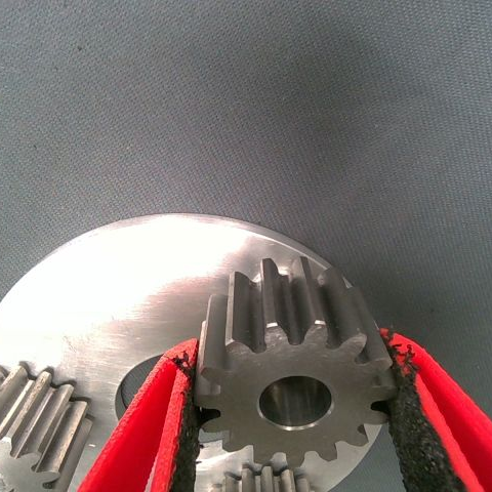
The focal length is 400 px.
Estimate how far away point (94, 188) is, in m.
0.11
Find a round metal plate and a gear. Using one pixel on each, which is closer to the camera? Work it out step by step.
Round metal plate: at (124, 291), depth ≈ 11.5 cm
Gear: at (293, 368), depth ≈ 7.5 cm
Comparison: 7.5 < 11.5
Answer: gear
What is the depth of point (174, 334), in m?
0.12
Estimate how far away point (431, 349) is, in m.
0.14
